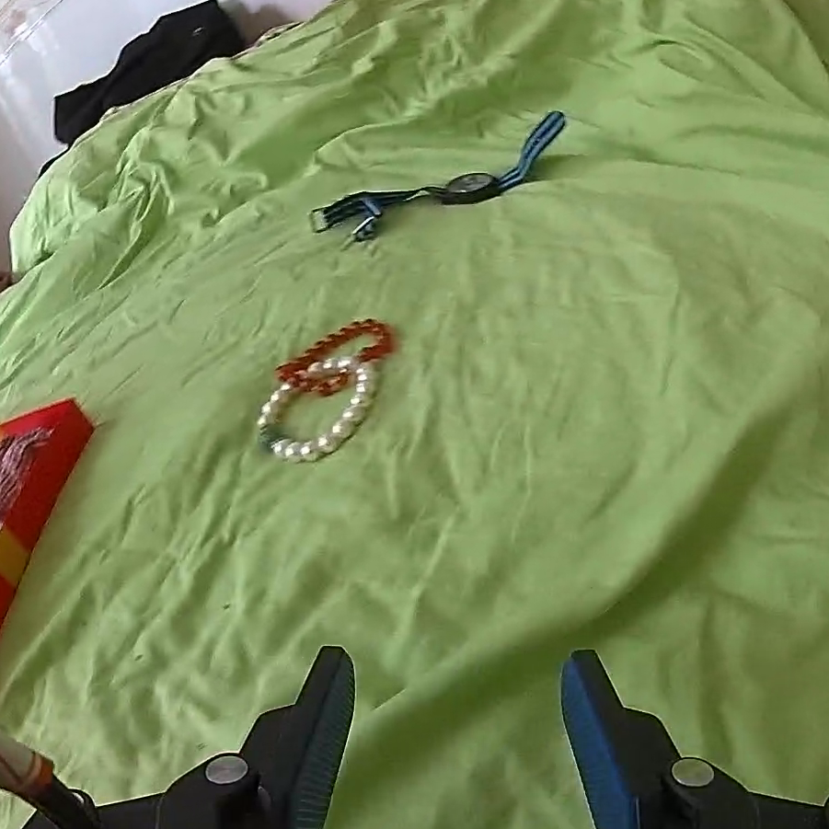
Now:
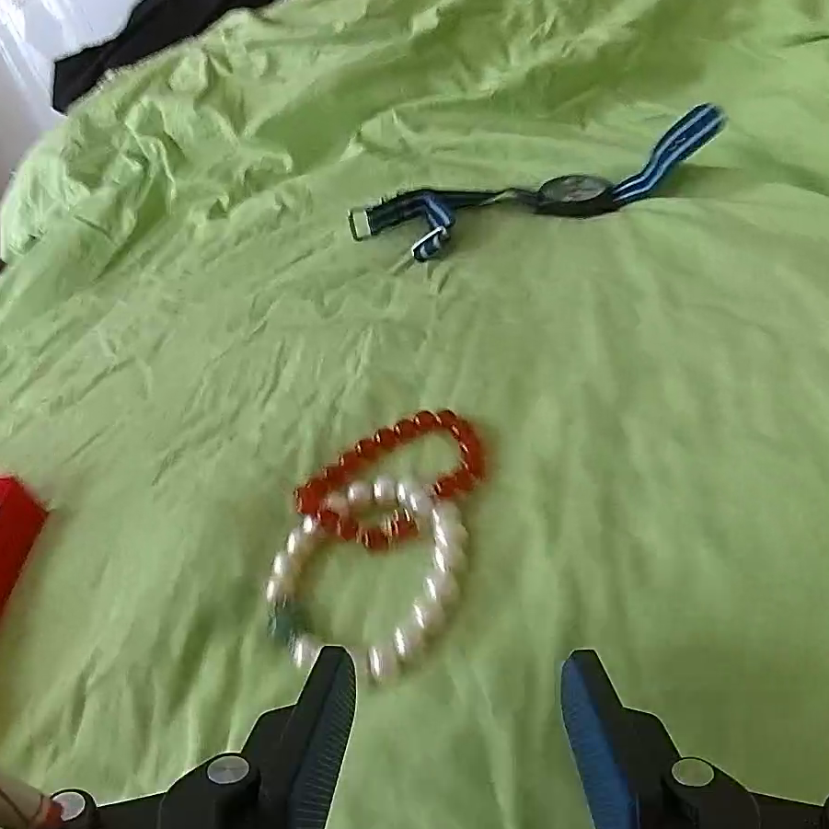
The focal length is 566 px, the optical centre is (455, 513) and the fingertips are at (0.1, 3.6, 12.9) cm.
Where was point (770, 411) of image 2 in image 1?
[569, 295]
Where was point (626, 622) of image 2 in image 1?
[465, 404]
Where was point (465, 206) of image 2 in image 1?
[392, 203]
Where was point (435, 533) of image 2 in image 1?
[359, 377]
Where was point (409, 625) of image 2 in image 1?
[342, 420]
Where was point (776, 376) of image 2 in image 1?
[577, 276]
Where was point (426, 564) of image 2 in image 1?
[353, 392]
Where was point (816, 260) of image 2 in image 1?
[626, 205]
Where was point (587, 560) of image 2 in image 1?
[444, 377]
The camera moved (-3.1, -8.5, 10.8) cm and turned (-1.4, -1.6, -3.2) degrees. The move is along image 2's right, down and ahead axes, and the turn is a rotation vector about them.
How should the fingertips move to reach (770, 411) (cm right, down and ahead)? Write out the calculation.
Same point in image 1: (569, 295)
Lens distortion: too large to triangulate
Estimated depth ≈ 16.4 cm
Right of the camera ≈ 10.4 cm
Down from the camera ≈ -3.4 cm
Offset = (right, down, depth) − fingertips = (10.4, -3.4, 16.4) − (0.1, 3.6, 12.9) = (10.3, -7.0, 3.5) cm
Would closing now pinch that exact spot? no
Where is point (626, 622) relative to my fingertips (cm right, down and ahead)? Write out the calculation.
Same point in image 1: (465, 404)
Lens distortion: small
With the camera's turn undone = (465, 404) rotated by (1.4, 1.6, 3.2) degrees = (487, 391)
Shift in y = 391 − 622 = -231 px
Pixels from centre = 391 − 513 = -122 px
Depth = (focal length × move down − pixels from centre × move ahead) / shift = (566 × (-8.5) − (-122) × 10.8) / (-231) = (-4811 − (-1317.6)) / (-231) = -3493.4 / (-231) = 15.1 cm
Right of the camera ≈ 4.8 cm
Down from the camera ≈ 3.0 cm
Offset = (right, down, depth) − fingertips = (4.8, 3.0, 15.1) − (0.1, 3.6, 12.9) = (4.7, -0.6, 2.2) cm
Would closing now pinch that exact spot? no
